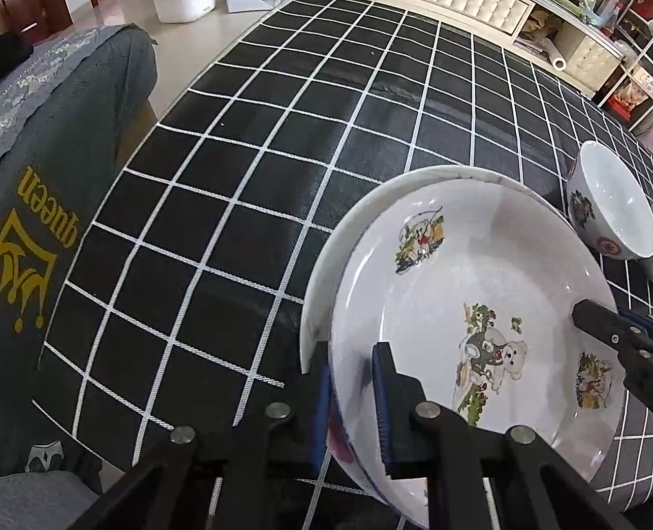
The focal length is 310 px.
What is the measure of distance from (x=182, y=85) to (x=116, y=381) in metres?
1.038

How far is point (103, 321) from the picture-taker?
6.13 inches

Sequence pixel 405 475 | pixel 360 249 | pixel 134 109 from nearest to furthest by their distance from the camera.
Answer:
1. pixel 405 475
2. pixel 360 249
3. pixel 134 109

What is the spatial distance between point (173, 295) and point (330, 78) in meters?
0.220

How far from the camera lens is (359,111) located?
230 millimetres

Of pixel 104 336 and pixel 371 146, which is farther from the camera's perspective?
pixel 371 146

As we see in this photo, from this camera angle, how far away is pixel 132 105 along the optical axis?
393 mm

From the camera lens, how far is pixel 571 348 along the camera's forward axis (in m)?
0.133

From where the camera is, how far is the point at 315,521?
12.5cm

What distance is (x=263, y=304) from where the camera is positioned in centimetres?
17.0

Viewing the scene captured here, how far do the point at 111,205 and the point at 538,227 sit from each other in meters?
0.277

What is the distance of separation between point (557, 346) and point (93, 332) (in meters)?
0.276

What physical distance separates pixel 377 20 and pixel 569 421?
17.73 inches

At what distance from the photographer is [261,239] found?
184 millimetres

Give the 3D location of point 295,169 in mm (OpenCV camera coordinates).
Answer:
(-21, -64, 203)

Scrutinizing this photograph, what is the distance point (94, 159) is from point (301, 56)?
34.8 centimetres

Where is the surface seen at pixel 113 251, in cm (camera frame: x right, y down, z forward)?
(-14.3, -0.9, 17.2)

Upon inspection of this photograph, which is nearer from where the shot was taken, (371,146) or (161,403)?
(161,403)

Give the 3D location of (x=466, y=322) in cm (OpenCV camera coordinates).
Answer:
(6.8, 2.8, 14.0)

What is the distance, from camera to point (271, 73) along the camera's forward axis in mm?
242

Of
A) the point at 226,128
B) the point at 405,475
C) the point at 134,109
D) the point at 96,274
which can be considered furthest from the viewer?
the point at 134,109

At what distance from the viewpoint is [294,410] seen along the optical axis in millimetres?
76

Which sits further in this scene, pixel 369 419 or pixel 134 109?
pixel 134 109
